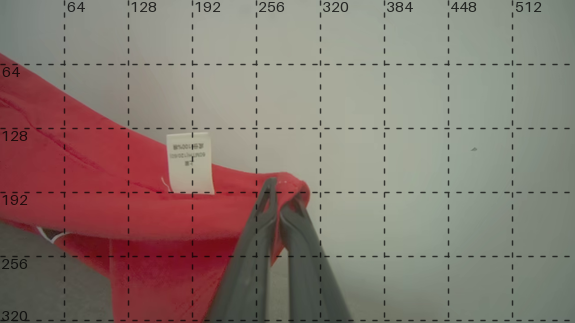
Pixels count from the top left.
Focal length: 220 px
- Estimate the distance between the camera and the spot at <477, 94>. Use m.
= 0.263
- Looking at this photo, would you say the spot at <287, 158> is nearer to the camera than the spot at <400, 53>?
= No
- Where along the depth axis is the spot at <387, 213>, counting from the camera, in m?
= 0.327
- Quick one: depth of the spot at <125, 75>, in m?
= 0.305
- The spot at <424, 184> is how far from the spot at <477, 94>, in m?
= 0.126
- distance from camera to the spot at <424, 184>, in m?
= 0.306
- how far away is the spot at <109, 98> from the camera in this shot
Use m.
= 0.318
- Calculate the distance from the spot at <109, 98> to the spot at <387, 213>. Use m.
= 0.442
